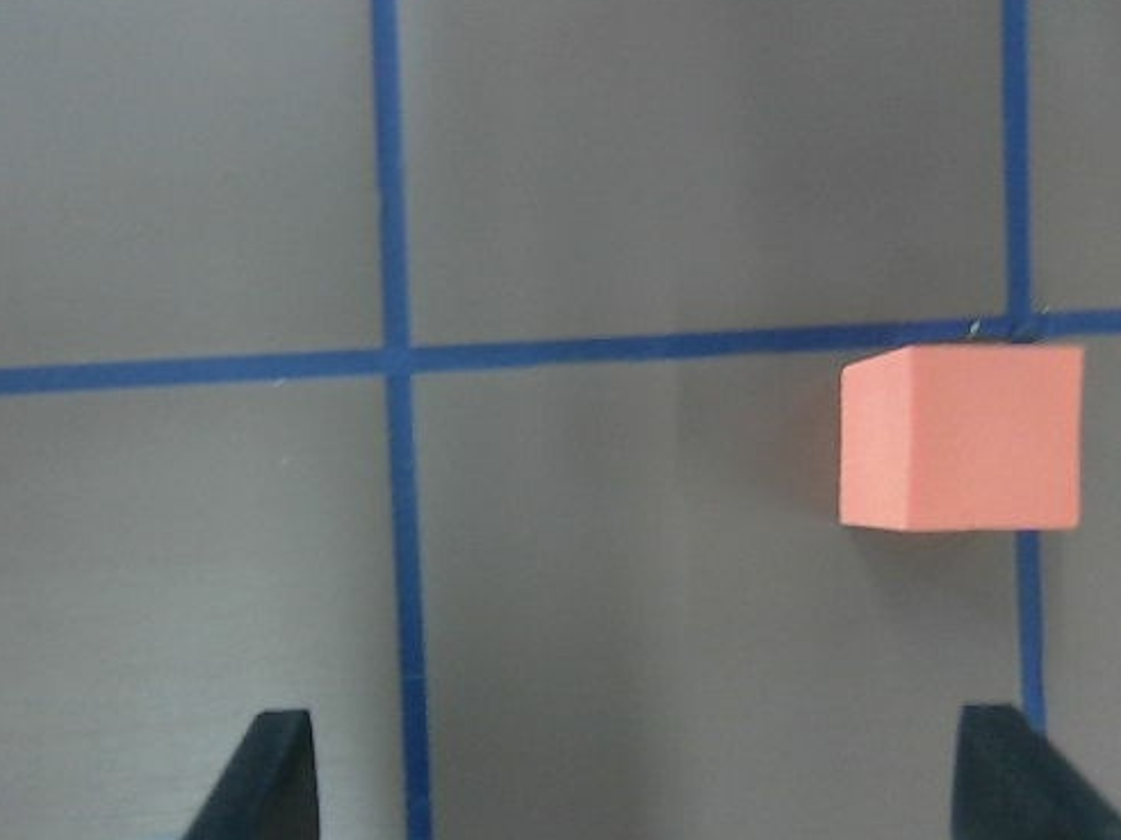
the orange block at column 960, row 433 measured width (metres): 0.082
